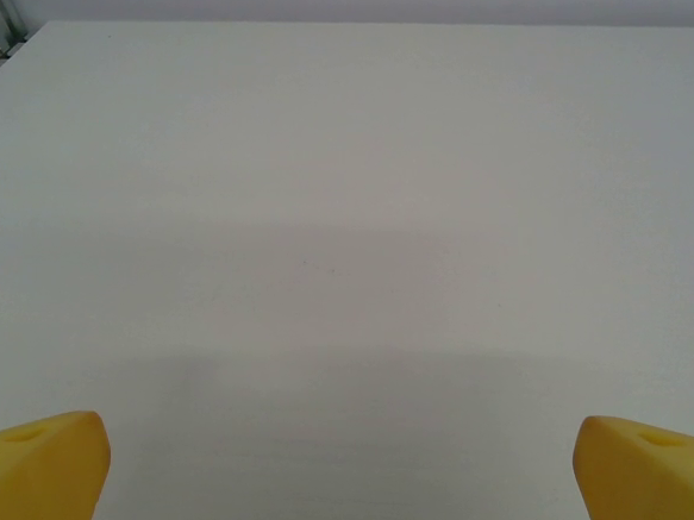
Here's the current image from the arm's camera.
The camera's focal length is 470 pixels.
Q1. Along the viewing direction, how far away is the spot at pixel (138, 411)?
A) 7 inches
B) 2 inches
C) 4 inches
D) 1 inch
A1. A

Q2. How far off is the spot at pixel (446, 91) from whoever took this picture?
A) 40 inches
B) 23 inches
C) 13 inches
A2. C

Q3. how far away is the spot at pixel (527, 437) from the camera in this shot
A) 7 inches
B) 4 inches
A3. A

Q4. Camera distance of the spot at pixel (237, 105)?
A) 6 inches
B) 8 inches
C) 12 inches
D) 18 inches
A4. C

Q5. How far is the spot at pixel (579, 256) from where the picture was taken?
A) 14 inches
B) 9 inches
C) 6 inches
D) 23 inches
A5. B

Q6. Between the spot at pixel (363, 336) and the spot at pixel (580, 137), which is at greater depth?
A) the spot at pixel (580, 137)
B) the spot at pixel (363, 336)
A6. A

